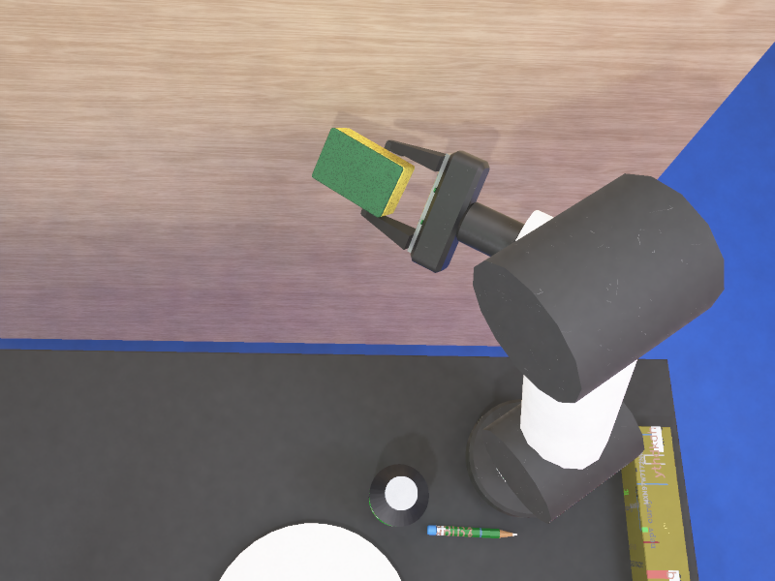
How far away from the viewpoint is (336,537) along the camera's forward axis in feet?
2.28

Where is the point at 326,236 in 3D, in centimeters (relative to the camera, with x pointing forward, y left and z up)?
(103.0, 9.7, 8.6)

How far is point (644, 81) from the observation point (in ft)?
2.17

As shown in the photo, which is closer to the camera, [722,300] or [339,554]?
[339,554]

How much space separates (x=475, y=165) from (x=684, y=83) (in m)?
0.26

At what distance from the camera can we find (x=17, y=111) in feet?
2.36

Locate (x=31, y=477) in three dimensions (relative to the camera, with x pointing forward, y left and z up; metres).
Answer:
(0.718, 0.398, -0.210)

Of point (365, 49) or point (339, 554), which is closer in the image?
point (365, 49)

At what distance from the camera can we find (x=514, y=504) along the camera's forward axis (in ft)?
2.27

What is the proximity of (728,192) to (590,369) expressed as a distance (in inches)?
69.21

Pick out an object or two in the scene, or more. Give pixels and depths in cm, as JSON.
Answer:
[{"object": "sponge", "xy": [362, 171], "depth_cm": 63.5}, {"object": "bottle", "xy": [398, 495], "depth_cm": 59.1}]

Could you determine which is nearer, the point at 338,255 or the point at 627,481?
the point at 627,481

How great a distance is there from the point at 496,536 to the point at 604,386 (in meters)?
0.36

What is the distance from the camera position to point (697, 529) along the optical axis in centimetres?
152.3

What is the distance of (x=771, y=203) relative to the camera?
182.7cm

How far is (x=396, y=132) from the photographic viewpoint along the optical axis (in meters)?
0.75

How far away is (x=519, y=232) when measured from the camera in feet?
1.94

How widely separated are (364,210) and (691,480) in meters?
1.30
